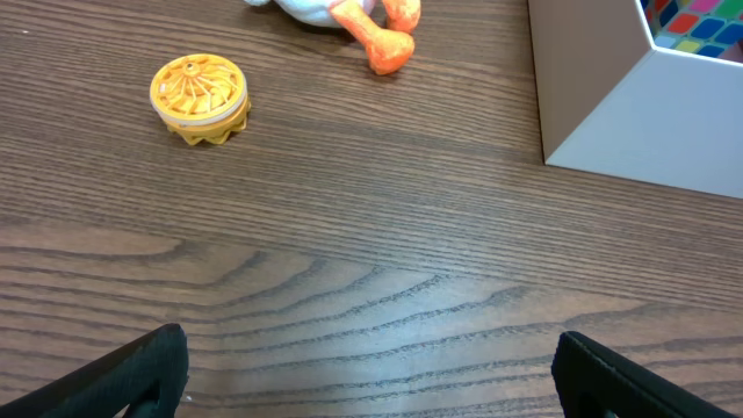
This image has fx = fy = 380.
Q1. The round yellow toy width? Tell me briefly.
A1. Around 5.0 cm across.

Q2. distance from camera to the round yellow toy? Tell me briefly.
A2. Close to 20.2 cm.

